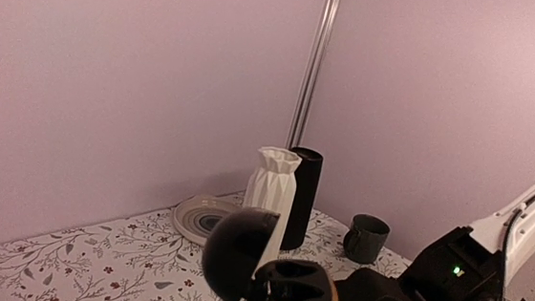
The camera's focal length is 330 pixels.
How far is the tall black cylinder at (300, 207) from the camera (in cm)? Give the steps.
Actual size ≈ 21.6 cm
Edges: (296, 247), (307, 148)
Apparent size = √((307 − 296)² + (247 − 148)²) = 100 px
Distance = focal length × actual size / apparent size = 330 × 21.6 / 100 = 71.3 cm
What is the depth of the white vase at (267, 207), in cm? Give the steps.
Actual size ≈ 7.6 cm
Edges: (244, 201), (289, 214)
Apparent size = √((289 − 244)² + (214 − 201)²) = 47 px
Distance = focal length × actual size / apparent size = 330 × 7.6 / 47 = 53.4 cm
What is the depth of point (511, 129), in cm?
64.2
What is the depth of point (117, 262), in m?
0.499
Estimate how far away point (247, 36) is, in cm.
71.8
